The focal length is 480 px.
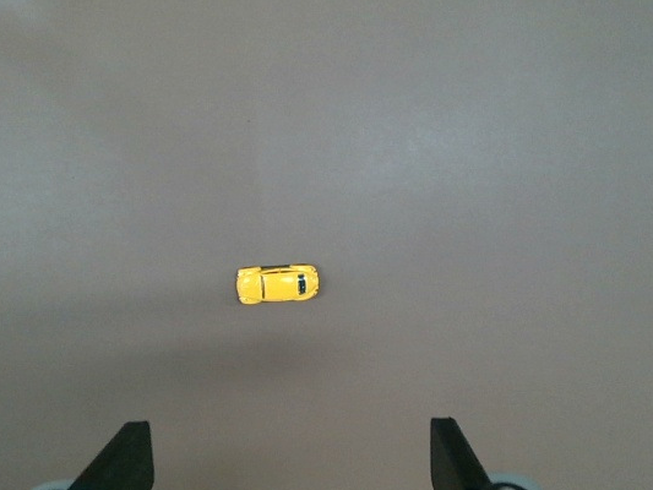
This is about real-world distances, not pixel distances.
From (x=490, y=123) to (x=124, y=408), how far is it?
624mm

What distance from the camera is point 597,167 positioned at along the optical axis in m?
0.60

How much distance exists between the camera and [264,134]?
614 mm

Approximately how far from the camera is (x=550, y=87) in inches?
23.45

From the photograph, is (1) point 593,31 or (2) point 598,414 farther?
(2) point 598,414

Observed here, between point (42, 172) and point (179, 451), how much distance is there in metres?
0.43

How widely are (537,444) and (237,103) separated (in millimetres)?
606

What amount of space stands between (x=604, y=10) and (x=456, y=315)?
420mm

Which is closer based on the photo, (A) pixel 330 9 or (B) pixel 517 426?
(A) pixel 330 9

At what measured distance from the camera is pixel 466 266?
620 mm

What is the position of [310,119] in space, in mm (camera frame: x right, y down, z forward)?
(-20, -161, 610)

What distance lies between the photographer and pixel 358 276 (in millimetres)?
627

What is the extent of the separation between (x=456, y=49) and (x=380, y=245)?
0.864ft

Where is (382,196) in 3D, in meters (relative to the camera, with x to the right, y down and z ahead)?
(0.073, -0.062, 0.616)

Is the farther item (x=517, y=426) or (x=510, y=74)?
(x=517, y=426)

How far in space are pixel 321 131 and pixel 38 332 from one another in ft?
1.56

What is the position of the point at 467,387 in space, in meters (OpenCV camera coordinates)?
(0.190, 0.192, 0.634)

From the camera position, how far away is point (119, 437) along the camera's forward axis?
0.450 ft

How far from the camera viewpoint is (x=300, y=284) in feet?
1.96

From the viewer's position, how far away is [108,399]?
65.3 centimetres

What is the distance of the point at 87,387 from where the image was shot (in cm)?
65.2
